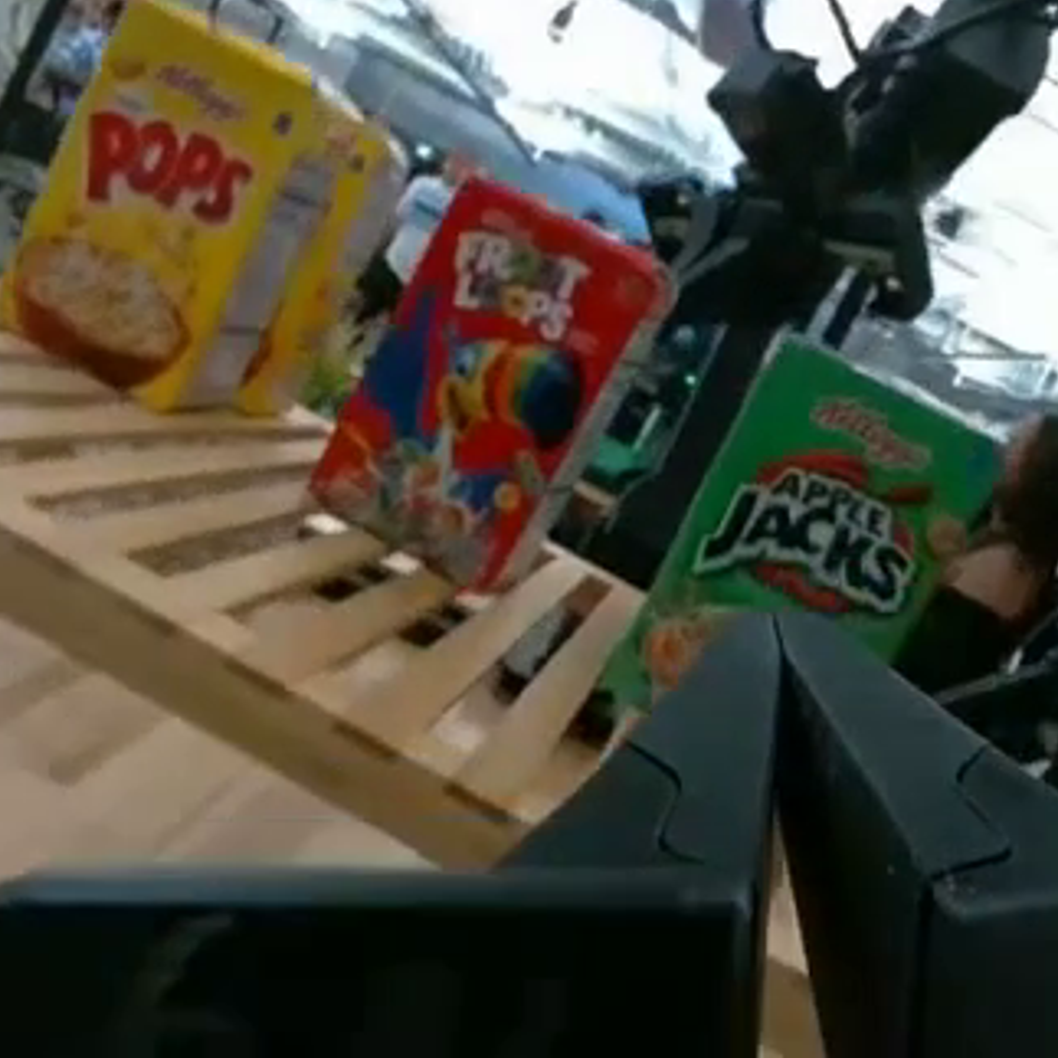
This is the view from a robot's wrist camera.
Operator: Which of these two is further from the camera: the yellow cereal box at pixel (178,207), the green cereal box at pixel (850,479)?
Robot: the yellow cereal box
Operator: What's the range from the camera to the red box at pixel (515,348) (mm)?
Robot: 343 millimeters
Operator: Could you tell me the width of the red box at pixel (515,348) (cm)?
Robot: 7.6 centimeters
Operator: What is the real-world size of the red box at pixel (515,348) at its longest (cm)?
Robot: 12.1 centimeters
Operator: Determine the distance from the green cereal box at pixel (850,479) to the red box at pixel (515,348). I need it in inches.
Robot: 4.6 inches
